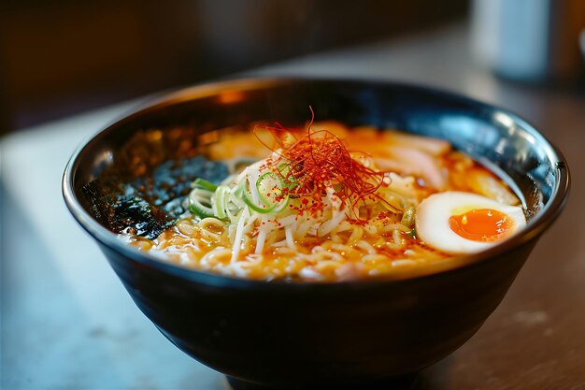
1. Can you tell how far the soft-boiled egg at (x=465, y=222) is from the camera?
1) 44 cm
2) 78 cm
1
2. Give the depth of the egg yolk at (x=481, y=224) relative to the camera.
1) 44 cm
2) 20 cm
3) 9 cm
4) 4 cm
1
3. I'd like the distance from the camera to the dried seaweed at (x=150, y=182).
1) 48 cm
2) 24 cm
1
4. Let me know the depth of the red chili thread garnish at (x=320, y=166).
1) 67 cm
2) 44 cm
2
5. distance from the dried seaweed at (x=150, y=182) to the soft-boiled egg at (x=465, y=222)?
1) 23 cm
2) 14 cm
2
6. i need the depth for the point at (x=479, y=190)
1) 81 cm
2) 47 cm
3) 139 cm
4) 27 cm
2
